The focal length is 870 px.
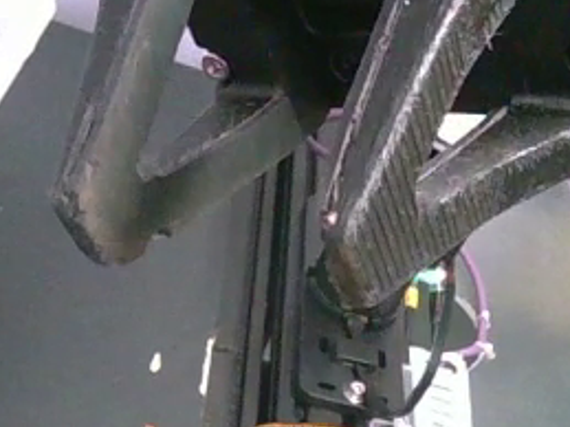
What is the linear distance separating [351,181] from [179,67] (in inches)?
26.38

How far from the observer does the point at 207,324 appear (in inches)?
21.48

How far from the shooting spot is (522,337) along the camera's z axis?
637 mm

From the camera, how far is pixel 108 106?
13.4 centimetres

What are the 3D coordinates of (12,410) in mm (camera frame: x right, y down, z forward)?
(-139, 102, 452)

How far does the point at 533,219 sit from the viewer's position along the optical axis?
776 mm

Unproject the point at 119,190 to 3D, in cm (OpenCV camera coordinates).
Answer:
(-2.5, -0.3, 13.7)

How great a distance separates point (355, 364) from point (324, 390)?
0.118 feet

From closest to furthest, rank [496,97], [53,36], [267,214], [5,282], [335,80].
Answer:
[496,97], [335,80], [5,282], [267,214], [53,36]

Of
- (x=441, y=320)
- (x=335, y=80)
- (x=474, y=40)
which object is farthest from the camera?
(x=441, y=320)

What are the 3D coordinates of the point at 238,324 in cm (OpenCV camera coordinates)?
(-2.9, 7.1, 55.5)

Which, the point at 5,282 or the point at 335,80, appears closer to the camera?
the point at 335,80

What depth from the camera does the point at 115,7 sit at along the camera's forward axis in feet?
0.46

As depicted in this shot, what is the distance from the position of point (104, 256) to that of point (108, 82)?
0.03 m

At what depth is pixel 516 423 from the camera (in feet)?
1.85

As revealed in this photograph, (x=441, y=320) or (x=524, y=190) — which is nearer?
(x=524, y=190)

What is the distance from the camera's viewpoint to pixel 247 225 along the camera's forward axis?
0.64m

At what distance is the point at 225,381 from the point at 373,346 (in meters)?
0.10

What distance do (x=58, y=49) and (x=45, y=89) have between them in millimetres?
58

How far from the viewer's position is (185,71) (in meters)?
0.76

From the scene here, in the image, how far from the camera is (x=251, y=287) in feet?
1.92

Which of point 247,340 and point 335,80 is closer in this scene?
point 335,80

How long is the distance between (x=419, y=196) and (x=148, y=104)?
1.82 inches
